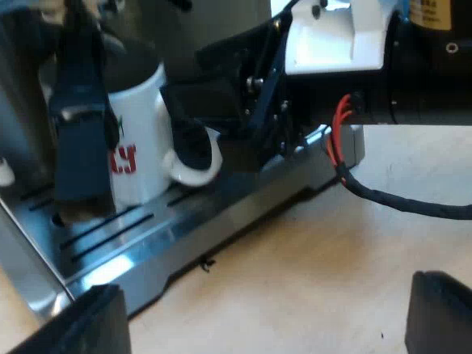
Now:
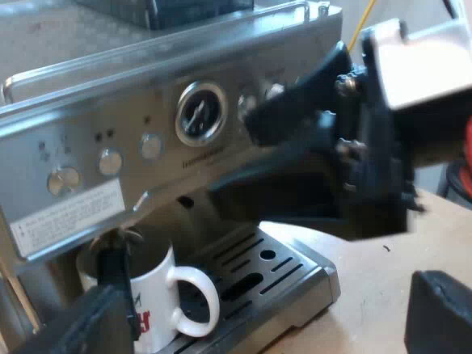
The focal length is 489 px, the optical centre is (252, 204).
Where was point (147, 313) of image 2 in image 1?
[133, 148]
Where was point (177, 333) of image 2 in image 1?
[171, 182]
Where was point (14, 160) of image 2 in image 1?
out of view
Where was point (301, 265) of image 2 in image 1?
hidden
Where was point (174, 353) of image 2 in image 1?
[168, 205]
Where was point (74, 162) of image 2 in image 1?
out of view
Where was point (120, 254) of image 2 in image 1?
[89, 43]
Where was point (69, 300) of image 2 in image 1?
[33, 133]
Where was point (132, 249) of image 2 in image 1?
[111, 63]
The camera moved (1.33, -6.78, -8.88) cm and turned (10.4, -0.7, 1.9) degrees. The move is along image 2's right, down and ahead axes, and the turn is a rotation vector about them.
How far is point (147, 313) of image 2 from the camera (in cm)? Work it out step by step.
Same point in image 1: (133, 148)
Lens distortion: small
Corrected for the turn = (133, 148) rotated by (-10.4, 0.7, -1.9) degrees = (139, 241)
Parallax in y = 241 - 313 = -72 px
Pixels from centre = 241 - 204 = 37 px
Depth = (focal length × move down - pixels from centre × move ahead) / parallax = (489 × (-6.78) - 37 × (-8.88)) / (-72) = (-3315.42 - (-328.56)) / (-72) = -2986.86 / (-72) = 41.5 cm
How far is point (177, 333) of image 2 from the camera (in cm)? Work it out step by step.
Same point in image 1: (171, 182)
Lens distortion: small
Corrected for the turn = (171, 182) rotated by (-10.4, 0.7, -1.9) degrees = (177, 274)
Parallax in y = 274 - 333 = -59 px
Pixels from centre = 274 - 204 = 70 px
Depth = (focal length × move down - pixels from centre × move ahead) / parallax = (489 × (-6.78) - 70 × (-8.88)) / (-59) = (-3315.42 - (-621.6)) / (-59) = -2693.82 / (-59) = 45.7 cm
